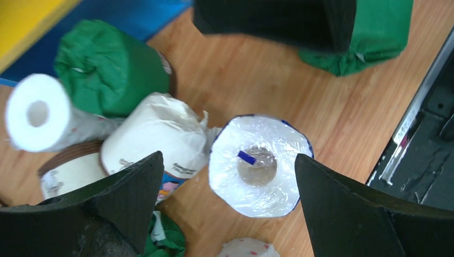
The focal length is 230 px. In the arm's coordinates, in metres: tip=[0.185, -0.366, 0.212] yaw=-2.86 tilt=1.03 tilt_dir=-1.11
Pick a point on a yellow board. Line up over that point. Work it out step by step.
Yellow board: at (29, 16)
Spot straight below the gripper: (252, 157)
Error right in the image ~ -0.276 m
Error up in the image ~ 0.173 m
Image right, in the arm's axes = (cos(yaw), sin(yaw)) = (cos(-2.86), sin(-2.86)) = (-0.961, -0.278)
Image up, in the arm's axes = (-sin(yaw), cos(yaw)) = (0.278, -0.961)
Move = error right * image right + error up * image up = -0.276 * (-0.961, -0.278) + 0.173 * (0.278, -0.961) = (0.313, -0.090) m
New position = tip + move = (0.185, -0.366) + (0.313, -0.090) = (0.498, -0.456) m
Length of the move = sqrt(0.313**2 + (-0.090)**2) = 0.326 m
Lined up before moving (within 0.02 m)? 0.326 >= 0.02, so no
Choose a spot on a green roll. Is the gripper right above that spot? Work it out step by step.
Green roll: at (379, 41)
Spot straight below the gripper: (252, 157)
Error right in the image ~ 0.127 m
Error up in the image ~ 0.117 m
Image right, in the arm's axes = (cos(yaw), sin(yaw)) = (cos(-2.86), sin(-2.86)) = (-0.961, -0.278)
Image up, in the arm's axes = (-sin(yaw), cos(yaw)) = (0.278, -0.961)
Move = error right * image right + error up * image up = 0.127 * (-0.961, -0.278) + 0.117 * (0.278, -0.961) = (-0.090, -0.148) m
New position = tip + move = (0.185, -0.366) + (-0.090, -0.148) = (0.095, -0.514) m
Length of the move = sqrt((-0.090)**2 + (-0.148)**2) = 0.173 m
Lined up (within 0.02 m)? 0.173 >= 0.02, so no
